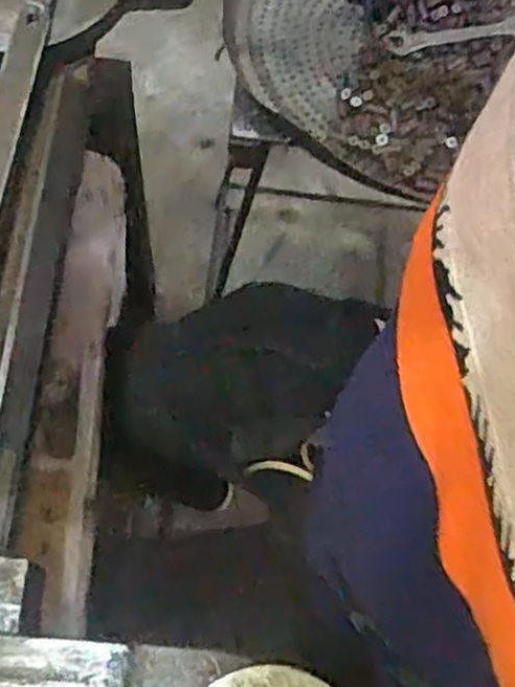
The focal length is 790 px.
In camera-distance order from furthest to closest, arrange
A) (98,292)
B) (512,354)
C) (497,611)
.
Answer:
(98,292) > (497,611) > (512,354)

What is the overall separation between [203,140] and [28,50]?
983 mm

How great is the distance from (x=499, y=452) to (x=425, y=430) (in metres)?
0.076

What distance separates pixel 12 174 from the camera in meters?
0.514

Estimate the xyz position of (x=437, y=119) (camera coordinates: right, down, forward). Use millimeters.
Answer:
(171, -214, 743)

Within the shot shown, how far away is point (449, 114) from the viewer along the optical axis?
74.6cm

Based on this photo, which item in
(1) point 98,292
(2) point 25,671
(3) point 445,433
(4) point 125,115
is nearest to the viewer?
(3) point 445,433

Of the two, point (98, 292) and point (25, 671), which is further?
point (98, 292)

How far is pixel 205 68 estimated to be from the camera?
1435 mm

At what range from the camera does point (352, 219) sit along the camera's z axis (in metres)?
1.449

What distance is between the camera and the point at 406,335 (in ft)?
1.282

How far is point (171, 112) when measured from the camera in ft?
4.835

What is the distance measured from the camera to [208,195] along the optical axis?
1.524m

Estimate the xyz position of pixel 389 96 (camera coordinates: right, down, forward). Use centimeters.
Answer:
(12.9, -24.1, 75.6)

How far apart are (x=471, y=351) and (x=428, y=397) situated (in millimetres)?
65

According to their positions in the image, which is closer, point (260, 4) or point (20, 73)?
point (20, 73)

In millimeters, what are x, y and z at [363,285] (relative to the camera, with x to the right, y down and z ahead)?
(197, -109, 1462)

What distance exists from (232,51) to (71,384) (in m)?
0.378

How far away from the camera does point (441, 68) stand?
776 mm

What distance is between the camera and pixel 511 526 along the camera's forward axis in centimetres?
29.1

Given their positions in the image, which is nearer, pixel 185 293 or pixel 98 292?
pixel 98 292

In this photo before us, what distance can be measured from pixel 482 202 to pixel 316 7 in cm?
59.2

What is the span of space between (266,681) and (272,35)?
624 mm
